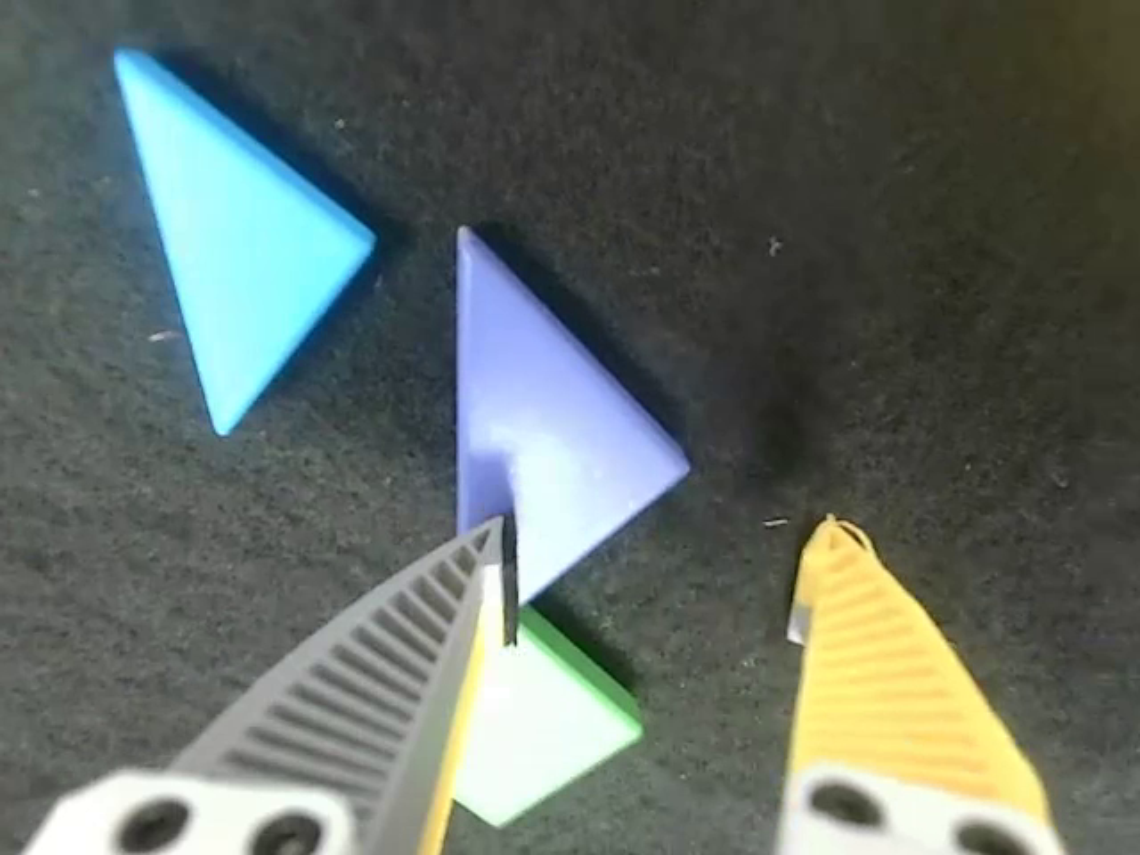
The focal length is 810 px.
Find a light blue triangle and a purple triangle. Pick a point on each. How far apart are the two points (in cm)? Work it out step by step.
Light blue triangle: at (239, 230), depth ≈ 9.7 cm
Purple triangle: at (544, 439), depth ≈ 11.2 cm
Offset across the image ≈ 4.4 cm
Depth offset = 11.2 - 9.7 = 1.5 cm
Straight-line distance = √(offset across the image² + depth offset²) = √(4.4² + 1.5²) = 4.6 cm
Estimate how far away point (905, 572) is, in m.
0.133
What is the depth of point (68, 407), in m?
0.113
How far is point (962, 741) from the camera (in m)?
0.083
